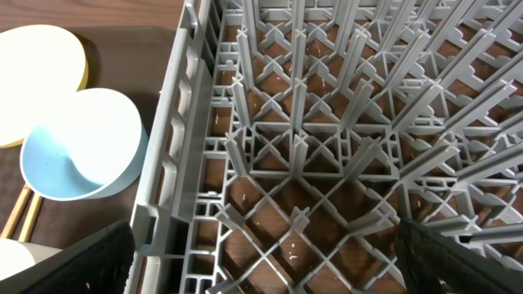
**Distance between end-effector fingertips and the light blue bowl at (84, 147)?
[A] 13.1 cm [B] 61.0 cm [C] 28.2 cm [D] 131.6 cm**
[C]

